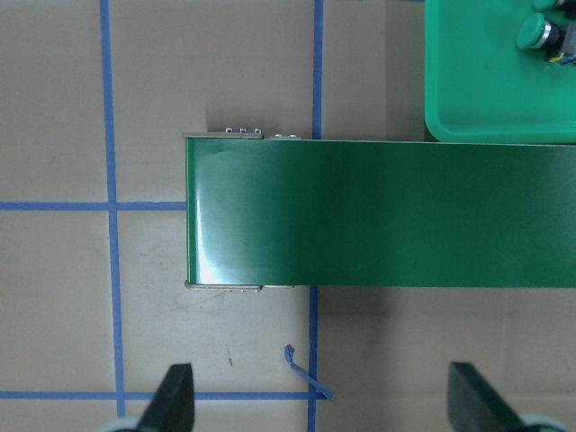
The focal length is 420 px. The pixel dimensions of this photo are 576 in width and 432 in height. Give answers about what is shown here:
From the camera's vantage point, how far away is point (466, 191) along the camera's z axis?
42.4 cm

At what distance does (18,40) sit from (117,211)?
0.220m

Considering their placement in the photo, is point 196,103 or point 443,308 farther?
point 443,308

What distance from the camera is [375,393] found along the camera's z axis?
52.6 centimetres

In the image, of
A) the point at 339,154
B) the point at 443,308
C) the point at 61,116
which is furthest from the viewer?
the point at 443,308

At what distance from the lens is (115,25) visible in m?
0.467

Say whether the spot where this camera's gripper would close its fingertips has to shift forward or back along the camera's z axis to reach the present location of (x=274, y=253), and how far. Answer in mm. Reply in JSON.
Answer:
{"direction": "forward", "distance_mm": 267}

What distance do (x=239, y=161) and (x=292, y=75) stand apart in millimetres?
134

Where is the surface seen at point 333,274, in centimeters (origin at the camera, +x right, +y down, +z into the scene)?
(4.3, 6.1, 43.0)

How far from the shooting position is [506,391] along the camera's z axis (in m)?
0.529

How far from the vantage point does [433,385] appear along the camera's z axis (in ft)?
1.726

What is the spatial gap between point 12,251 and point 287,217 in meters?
0.340

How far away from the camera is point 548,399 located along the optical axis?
0.531 m

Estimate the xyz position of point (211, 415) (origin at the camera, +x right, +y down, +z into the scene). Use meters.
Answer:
(-0.102, 0.252, 0.525)

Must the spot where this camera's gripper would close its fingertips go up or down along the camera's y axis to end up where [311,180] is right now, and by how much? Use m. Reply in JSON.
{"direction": "up", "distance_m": 0.094}

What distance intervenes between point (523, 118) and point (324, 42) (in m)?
0.249

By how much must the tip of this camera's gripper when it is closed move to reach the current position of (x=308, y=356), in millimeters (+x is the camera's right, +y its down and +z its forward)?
(9, 117, 358)

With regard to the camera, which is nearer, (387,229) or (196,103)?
(387,229)

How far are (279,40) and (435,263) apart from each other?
0.300 metres

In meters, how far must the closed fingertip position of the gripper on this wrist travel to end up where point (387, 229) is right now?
0.283

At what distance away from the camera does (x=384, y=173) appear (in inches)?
16.52

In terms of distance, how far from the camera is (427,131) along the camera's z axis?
48.8 centimetres

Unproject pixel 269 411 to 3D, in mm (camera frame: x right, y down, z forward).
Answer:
(-28, 248, 526)

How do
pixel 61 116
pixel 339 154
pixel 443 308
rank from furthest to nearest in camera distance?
pixel 443 308 > pixel 61 116 > pixel 339 154

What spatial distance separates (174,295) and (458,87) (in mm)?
417

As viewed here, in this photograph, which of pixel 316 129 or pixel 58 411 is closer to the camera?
pixel 316 129

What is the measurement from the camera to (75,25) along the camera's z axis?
46.6 centimetres
